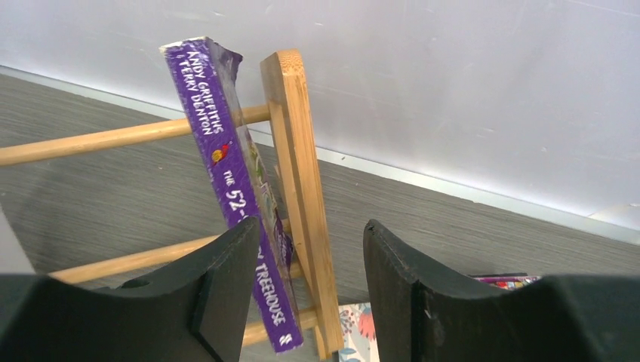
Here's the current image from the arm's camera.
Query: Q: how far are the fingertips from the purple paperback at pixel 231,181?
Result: The gap is 5.3 centimeters.
